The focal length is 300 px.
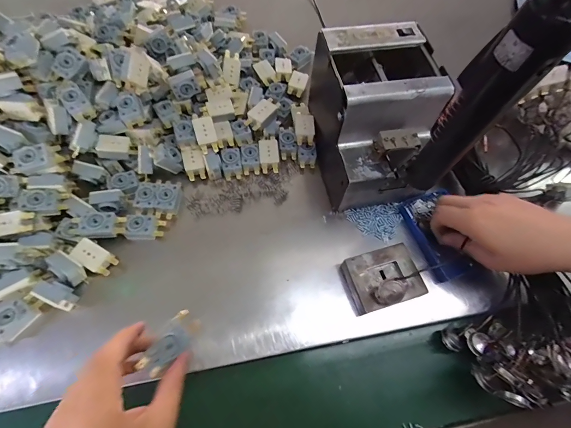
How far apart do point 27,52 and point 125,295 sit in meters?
0.32

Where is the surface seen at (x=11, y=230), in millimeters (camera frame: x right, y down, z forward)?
(-309, 19, 343)

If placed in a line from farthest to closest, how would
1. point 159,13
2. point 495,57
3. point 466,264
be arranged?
1. point 159,13
2. point 466,264
3. point 495,57

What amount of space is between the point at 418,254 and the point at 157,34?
48.8cm

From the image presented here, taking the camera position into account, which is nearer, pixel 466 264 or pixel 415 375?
pixel 415 375

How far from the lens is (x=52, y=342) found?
0.33 meters

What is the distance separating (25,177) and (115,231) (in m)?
0.13

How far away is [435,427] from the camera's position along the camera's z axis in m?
0.33

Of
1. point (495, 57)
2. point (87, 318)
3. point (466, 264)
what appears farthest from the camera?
point (466, 264)

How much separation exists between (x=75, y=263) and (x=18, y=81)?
0.24 metres

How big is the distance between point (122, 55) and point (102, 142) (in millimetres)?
118

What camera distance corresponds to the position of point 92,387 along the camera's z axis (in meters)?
0.20

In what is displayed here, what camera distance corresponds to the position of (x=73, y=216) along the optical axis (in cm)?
37.5

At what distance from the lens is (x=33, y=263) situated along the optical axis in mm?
346

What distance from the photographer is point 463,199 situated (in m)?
0.35

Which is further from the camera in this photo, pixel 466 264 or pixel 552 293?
pixel 466 264

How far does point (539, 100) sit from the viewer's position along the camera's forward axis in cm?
43.8

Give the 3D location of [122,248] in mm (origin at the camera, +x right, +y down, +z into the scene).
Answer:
(-208, 44, 388)

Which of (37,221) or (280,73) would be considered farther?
(280,73)

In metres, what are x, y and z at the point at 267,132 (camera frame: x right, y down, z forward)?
(-0.026, -0.119, 0.447)

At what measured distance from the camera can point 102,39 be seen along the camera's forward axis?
1.492ft

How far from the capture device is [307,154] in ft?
1.44

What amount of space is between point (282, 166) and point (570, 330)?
15.35 inches
